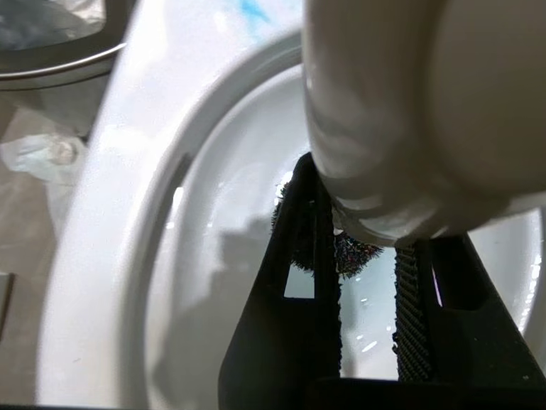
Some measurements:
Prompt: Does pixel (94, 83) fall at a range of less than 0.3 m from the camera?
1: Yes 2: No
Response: 2

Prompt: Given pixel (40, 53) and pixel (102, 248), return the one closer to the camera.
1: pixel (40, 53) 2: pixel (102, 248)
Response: 2

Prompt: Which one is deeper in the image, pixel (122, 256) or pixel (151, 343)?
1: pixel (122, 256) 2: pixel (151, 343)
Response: 2

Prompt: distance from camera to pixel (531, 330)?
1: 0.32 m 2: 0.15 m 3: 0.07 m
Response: 1

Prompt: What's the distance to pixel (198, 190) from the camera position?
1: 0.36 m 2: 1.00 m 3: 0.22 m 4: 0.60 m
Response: 1

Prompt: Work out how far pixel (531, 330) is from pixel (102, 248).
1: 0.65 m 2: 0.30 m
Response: 2

